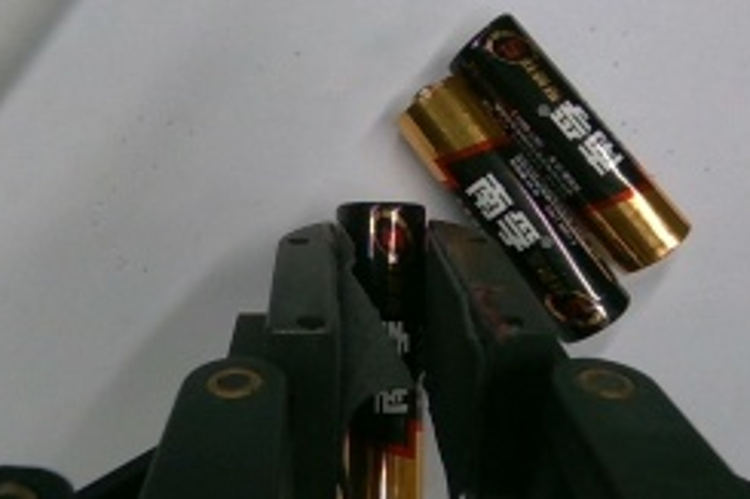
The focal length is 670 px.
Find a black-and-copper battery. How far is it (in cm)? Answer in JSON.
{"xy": [592, 169], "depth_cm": 11.0}
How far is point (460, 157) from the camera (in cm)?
11.1
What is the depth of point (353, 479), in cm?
9.2
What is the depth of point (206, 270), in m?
0.118
